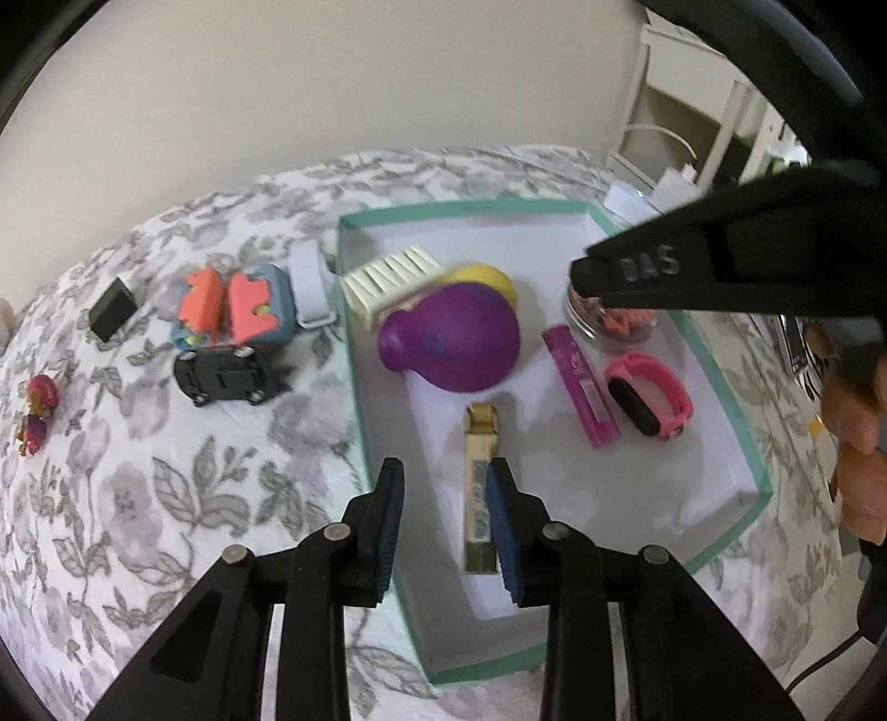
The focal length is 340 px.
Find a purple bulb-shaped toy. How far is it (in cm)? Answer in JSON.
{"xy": [460, 339], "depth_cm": 15.0}
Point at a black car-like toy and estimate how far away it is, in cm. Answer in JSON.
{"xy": [220, 371], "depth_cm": 16.6}
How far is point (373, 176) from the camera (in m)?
0.326
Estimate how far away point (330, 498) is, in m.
0.159
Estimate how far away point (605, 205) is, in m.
0.327
